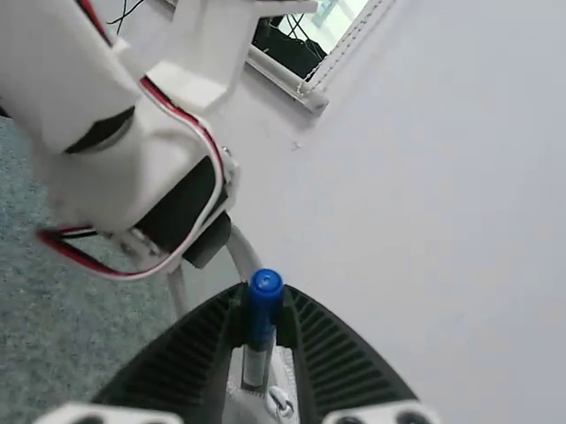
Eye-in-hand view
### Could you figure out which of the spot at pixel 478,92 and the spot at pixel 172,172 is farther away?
spot at pixel 478,92

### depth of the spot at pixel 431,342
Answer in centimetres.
45.5

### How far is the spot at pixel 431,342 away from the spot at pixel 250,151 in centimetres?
42.1

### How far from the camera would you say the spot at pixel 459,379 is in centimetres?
43.0

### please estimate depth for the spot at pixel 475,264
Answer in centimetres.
44.9

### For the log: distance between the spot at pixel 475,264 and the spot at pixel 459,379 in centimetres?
12.5

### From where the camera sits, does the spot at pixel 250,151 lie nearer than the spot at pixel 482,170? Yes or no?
no

